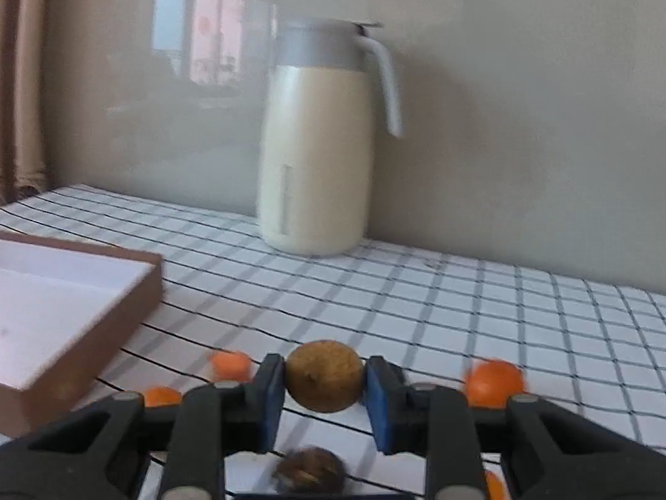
Q1. In a Cartesian frame with y pointing up over the image, would subtracting the y of the cream thermos jug from the y of the small round yellow-brown fruit near (324, 374) give a positive or negative number?
A1. negative

Q2. Reading the picture upward from its lower edge, which comes last, the small round yellow-brown fruit near (324, 374) or the cream thermos jug?
A2. the cream thermos jug

Q3. Would a student be correct in claiming the camera is closer to the cream thermos jug than to the dark wrinkled fruit near (313, 470)?
A3. no

Q4. With +z pointing forward from the camera, does the dark wrinkled fruit near (313, 470) have the greater z coordinate compared with the cream thermos jug?
A4. no

